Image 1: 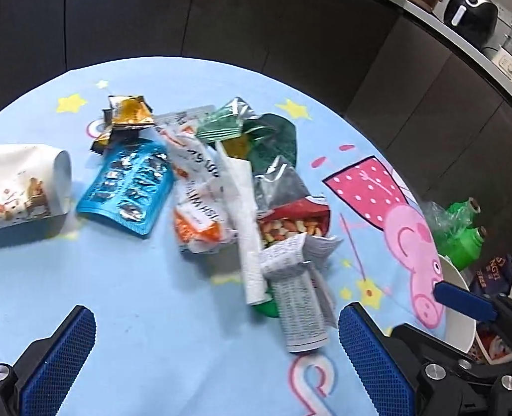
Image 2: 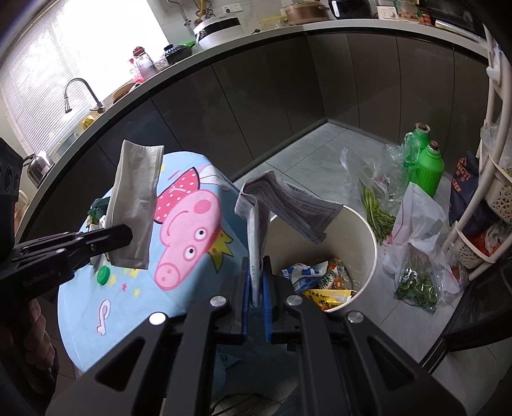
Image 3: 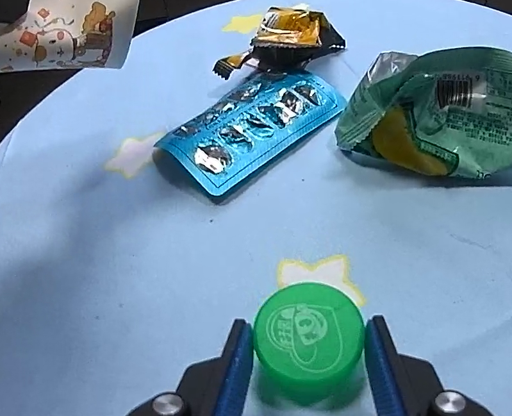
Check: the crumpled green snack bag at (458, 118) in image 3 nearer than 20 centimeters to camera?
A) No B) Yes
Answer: B
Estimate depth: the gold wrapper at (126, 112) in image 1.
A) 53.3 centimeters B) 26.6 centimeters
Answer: B
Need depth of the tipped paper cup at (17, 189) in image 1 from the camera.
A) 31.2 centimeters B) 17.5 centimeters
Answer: B
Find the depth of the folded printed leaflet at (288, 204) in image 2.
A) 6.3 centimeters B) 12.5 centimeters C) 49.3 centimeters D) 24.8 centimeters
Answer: B
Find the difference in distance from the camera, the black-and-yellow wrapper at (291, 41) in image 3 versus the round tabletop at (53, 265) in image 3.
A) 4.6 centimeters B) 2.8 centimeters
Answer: A
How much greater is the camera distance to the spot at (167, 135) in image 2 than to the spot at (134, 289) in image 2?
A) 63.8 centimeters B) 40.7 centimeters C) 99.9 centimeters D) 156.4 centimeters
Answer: A
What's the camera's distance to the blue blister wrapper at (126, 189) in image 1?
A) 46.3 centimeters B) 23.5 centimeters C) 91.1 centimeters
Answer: B
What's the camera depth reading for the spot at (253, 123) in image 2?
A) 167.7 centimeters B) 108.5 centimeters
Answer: B
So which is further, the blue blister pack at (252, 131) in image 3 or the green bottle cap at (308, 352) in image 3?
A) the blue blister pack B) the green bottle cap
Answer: A
